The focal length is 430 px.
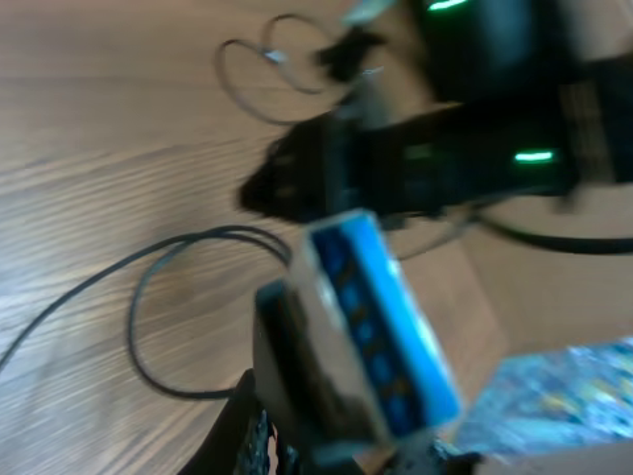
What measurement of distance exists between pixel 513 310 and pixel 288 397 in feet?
3.25

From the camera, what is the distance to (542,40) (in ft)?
0.65

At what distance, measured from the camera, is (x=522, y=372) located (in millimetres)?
986

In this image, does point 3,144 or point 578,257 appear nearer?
point 3,144

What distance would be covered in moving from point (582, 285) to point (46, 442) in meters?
0.92

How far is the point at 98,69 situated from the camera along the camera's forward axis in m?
0.48

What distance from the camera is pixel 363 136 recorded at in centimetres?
27.4

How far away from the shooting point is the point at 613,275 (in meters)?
0.84

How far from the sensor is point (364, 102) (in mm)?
289

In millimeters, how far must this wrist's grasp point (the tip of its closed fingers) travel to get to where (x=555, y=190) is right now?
187

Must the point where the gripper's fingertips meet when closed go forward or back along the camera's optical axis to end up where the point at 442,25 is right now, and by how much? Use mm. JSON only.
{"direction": "forward", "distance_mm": 107}

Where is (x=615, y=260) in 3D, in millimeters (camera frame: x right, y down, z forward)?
(550, 43, 835)

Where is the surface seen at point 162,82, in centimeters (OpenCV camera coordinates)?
(-20.2, -20.4, 54.7)

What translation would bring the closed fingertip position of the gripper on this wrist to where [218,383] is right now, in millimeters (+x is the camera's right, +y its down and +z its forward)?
(-97, 123, 358)

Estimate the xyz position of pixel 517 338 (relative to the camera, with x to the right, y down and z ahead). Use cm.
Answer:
(43.2, 21.8, 96.0)

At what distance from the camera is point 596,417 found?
3.014ft

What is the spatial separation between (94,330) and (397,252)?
1.759ft

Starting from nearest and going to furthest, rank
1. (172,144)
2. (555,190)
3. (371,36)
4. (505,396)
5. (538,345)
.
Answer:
(555,190) → (371,36) → (172,144) → (538,345) → (505,396)

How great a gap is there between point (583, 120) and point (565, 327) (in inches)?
33.24

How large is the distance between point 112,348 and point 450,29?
374 millimetres

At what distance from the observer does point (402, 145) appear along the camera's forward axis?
9.86 inches

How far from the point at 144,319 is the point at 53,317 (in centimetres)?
8.5

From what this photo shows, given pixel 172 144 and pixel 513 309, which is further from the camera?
pixel 513 309

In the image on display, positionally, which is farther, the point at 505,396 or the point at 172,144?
the point at 505,396

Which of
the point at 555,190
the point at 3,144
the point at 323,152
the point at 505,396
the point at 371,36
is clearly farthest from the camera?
the point at 505,396

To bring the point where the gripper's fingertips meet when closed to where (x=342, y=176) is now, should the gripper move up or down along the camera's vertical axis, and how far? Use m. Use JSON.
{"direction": "up", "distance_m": 0.070}

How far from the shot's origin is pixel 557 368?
0.95 metres
